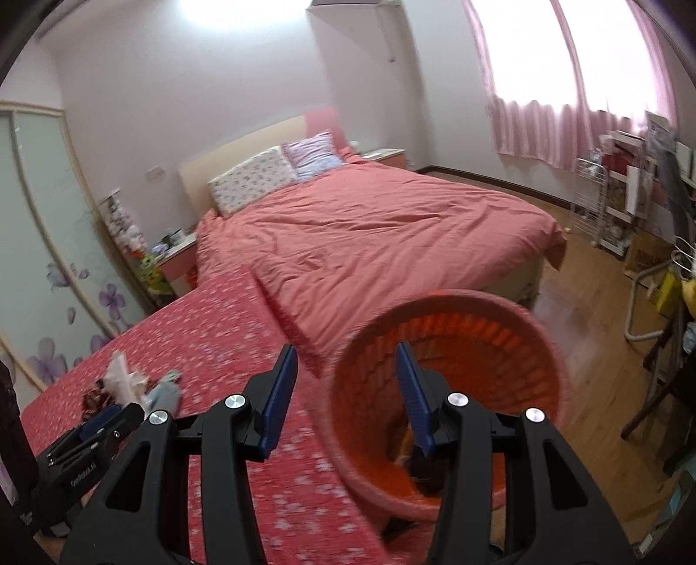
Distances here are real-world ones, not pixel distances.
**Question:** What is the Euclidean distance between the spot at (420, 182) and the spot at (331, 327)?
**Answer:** 1.06m

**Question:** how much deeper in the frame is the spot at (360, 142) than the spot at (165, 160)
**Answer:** 0.74m

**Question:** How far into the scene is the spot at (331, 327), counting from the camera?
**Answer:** 0.68m

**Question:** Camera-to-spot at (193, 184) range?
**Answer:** 1.80m

